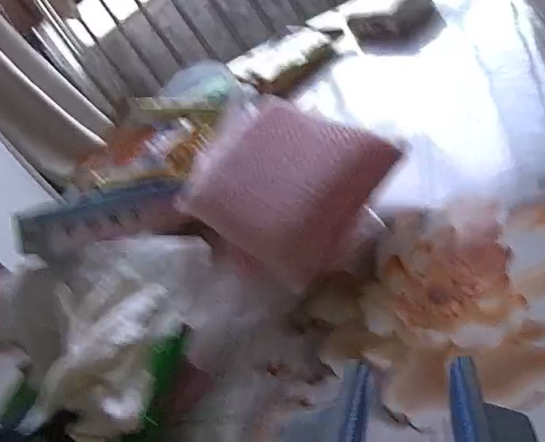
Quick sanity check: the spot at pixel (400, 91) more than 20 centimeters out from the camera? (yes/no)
yes
